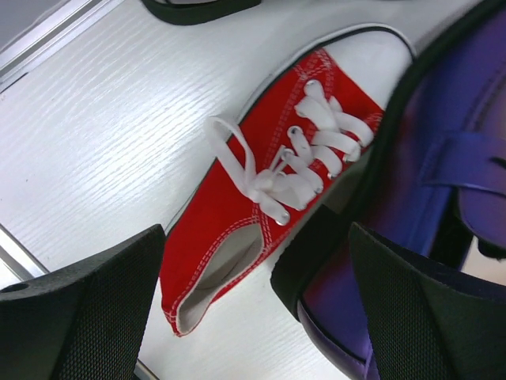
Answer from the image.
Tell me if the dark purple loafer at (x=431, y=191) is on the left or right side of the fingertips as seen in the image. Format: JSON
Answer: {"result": "right"}
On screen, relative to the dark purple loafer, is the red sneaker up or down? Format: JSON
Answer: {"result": "up"}
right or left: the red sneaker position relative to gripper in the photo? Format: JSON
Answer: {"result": "right"}
